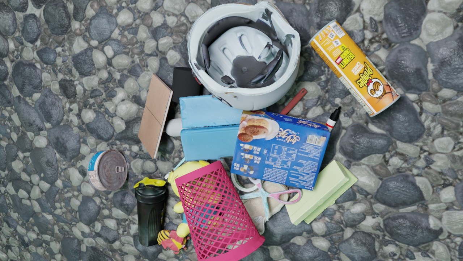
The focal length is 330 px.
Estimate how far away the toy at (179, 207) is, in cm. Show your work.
Opposite edges: (201, 160), (179, 236)
Actual size across the line of sight ≈ 23.2 cm
Apparent size = √((201 − 179)² + (236 − 160)²) = 79 px
Distance from the camera = focal length × actual size ÷ apparent size = 330 × 23.2 ÷ 79 = 96.9 cm
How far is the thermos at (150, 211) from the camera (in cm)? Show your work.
Opposite edges: (146, 177), (153, 245)
Actual size across the line of sight ≈ 21.6 cm
Apparent size = √((153 − 146)² + (245 − 177)²) = 68 px
Distance from the camera = focal length × actual size ÷ apparent size = 330 × 21.6 ÷ 68 = 104.8 cm
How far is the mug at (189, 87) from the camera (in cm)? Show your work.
Opposite edges: (178, 66), (178, 103)
Actual size across the line of sight ≈ 9.8 cm
Apparent size = 103 − 66 = 37 px
Distance from the camera = focal length × actual size ÷ apparent size = 330 × 9.8 ÷ 37 = 87.4 cm
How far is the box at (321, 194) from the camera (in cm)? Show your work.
Opposite edges: (291, 222), (347, 169)
Actual size across the line of sight ≈ 19.5 cm
Apparent size = √((347 − 291)² + (222 − 169)²) = 77 px
Distance from the camera = focal length × actual size ÷ apparent size = 330 × 19.5 ÷ 77 = 83.6 cm
